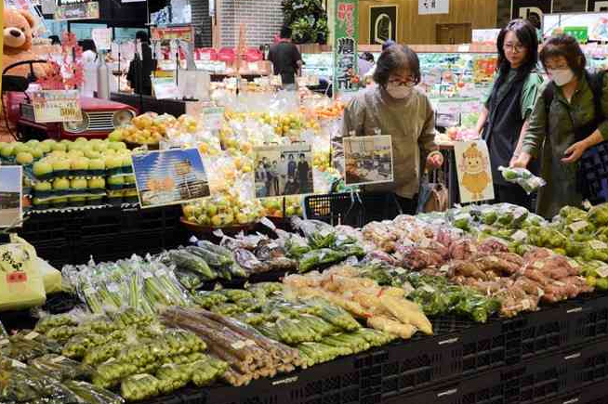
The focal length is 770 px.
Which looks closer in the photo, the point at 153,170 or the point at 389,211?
the point at 153,170

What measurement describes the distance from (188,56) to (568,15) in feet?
15.9

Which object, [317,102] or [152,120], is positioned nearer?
[152,120]

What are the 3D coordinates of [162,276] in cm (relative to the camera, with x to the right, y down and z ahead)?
(-59, 31, 322)

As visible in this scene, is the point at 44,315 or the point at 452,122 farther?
the point at 452,122

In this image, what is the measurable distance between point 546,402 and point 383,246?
109cm

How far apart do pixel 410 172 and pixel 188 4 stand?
18112mm

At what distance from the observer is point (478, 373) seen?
295 cm

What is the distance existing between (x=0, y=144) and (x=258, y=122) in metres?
1.97

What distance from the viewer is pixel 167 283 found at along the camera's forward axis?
3175 millimetres

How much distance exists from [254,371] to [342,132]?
266 centimetres

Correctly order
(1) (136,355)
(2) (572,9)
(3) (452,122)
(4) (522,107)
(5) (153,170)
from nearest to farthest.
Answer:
(1) (136,355), (5) (153,170), (4) (522,107), (3) (452,122), (2) (572,9)

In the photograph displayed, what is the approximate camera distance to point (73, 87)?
25.3ft

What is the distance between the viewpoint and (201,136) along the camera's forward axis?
493cm

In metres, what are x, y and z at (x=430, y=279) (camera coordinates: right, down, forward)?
(0.55, 0.33, 3.32)

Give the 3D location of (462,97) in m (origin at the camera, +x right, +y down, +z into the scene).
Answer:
(1.70, -1.13, 8.21)

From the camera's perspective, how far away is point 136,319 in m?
2.77

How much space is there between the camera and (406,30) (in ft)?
57.8

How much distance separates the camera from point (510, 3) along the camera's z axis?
1524 cm

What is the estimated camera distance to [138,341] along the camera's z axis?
2.53 m

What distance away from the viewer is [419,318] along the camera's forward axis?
2.82 metres

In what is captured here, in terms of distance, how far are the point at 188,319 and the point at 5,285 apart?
28.6 inches

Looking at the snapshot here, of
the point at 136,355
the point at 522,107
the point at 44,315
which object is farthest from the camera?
the point at 522,107
